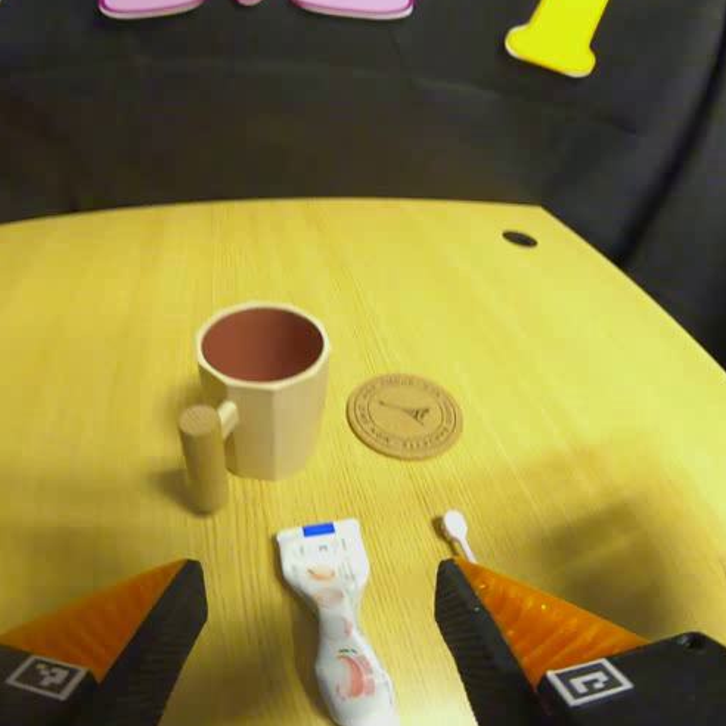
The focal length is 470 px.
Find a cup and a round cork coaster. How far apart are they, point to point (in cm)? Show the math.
Cup: pixel (253, 425), depth: about 26.4 cm
Round cork coaster: pixel (405, 413), depth: about 35.8 cm
Difference across the image: about 10.3 cm
Depth difference = 35.8 - 26.4 = 9.4 cm
Total distance = sqrt(difference across the image^2 + depth difference^2) = sqrt(10.3^2 + 9.4^2) = 13.9 cm
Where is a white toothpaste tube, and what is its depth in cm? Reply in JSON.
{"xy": [325, 558], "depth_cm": 25.3}
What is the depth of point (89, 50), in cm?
36.5
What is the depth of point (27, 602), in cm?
21.2
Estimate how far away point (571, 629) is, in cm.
8.7
